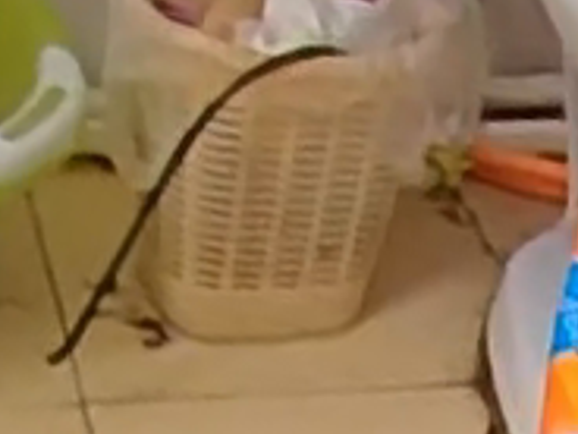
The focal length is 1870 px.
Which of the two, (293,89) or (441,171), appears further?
(441,171)

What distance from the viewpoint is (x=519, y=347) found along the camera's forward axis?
115.8 cm

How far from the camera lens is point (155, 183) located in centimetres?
110.4

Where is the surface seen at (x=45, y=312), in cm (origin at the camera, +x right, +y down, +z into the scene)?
(-15.6, 6.1, 119.2)

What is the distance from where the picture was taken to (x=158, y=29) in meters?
1.046

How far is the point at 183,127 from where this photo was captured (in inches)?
42.02

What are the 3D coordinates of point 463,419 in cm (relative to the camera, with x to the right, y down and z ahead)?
(10.4, 12.1, 113.0)

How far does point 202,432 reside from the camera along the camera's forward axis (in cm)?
106.6

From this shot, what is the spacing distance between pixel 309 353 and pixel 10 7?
11.87 inches

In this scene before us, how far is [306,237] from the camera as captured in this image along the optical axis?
1144mm

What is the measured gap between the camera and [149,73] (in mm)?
1062

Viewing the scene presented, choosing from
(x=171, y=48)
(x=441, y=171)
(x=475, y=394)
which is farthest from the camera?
(x=441, y=171)

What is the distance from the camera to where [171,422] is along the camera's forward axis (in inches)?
41.86

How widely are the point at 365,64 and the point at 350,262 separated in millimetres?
167

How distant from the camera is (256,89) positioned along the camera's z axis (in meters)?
1.050

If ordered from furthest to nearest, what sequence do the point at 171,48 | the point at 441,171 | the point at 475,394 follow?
the point at 441,171
the point at 475,394
the point at 171,48

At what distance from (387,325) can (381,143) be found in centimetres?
14.5

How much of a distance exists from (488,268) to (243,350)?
211mm

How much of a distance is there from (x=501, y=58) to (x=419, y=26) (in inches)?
14.29

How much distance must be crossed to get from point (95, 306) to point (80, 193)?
151 mm

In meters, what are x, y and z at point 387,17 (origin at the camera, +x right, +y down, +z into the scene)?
(0.058, -0.117, 1.116)

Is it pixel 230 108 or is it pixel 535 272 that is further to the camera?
pixel 535 272

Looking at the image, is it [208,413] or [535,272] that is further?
[535,272]
